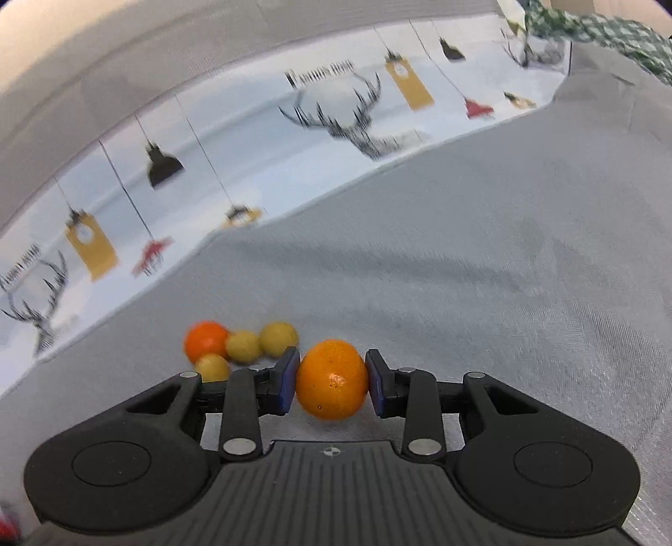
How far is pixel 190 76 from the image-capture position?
36.0cm

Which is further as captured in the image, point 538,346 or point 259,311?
point 259,311

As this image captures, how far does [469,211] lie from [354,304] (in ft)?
0.47

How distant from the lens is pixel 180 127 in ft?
1.25

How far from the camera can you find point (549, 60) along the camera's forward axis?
1.583 feet

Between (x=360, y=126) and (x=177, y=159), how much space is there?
292 mm

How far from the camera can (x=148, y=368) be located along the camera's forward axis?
22.9 cm

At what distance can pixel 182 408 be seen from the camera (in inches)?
2.73

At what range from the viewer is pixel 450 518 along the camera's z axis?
37 millimetres

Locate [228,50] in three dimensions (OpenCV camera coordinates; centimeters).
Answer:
(-16.2, -35.9, 36.8)

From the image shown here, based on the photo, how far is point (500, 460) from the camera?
49 millimetres

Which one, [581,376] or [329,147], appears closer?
[581,376]

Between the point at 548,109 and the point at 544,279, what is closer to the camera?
the point at 544,279

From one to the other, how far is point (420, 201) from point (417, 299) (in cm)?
13.7

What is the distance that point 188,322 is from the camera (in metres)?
0.26

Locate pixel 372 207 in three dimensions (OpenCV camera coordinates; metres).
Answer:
(0.040, -0.078, 0.318)

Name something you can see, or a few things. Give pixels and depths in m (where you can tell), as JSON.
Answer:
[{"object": "green checked cloth", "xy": [596, 30]}, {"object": "orange", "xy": [331, 380], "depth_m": 0.116}]

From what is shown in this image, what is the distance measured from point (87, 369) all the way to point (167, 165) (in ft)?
1.00
